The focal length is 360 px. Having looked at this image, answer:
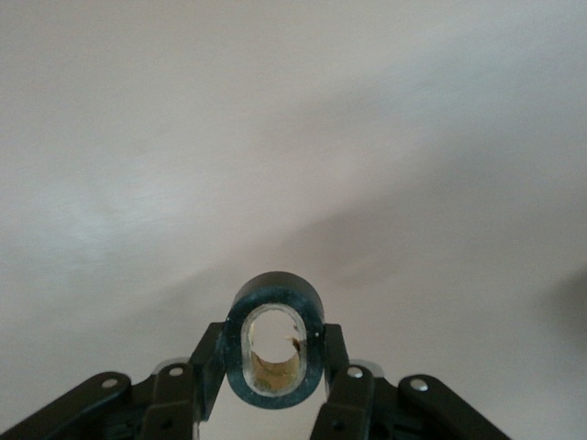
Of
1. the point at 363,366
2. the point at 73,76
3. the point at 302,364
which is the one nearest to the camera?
the point at 363,366

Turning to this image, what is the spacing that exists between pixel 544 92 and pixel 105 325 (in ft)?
1.138

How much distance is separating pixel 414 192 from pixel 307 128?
8.6 cm

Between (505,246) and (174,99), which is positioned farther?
(505,246)

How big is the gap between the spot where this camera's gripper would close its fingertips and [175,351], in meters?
0.128

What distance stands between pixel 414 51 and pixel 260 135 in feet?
0.377

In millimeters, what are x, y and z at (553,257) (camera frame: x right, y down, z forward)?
(191, 25, 262)

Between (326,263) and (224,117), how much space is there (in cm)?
12.2

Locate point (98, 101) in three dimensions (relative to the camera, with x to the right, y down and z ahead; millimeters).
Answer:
(-127, -79, 226)

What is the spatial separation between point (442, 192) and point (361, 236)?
6.4 centimetres

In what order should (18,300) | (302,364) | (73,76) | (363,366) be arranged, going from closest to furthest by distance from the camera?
(363,366) → (302,364) → (73,76) → (18,300)

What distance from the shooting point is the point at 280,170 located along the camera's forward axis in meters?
0.241

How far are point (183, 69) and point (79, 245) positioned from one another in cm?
13.8

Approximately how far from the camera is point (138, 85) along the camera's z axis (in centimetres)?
22.6

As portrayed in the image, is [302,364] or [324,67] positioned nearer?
[302,364]

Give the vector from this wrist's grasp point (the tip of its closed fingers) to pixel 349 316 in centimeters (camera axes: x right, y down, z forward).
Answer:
(5.0, 0.6, 9.8)

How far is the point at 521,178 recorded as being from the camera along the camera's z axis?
250 mm

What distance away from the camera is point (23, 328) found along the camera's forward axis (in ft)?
0.823

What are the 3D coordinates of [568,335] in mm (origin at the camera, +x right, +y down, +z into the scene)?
(212, 87, 274)

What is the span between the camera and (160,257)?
247mm

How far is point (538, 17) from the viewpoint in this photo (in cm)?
23.1

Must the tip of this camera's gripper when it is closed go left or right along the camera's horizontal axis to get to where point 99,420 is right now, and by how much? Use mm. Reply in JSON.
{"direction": "left", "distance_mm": 45}

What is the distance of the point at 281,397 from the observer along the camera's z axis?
14.9cm

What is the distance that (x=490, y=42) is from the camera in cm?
23.3

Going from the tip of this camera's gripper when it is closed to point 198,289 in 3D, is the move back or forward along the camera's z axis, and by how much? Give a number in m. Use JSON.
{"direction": "forward", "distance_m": 0.088}

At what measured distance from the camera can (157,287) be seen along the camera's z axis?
0.822 ft
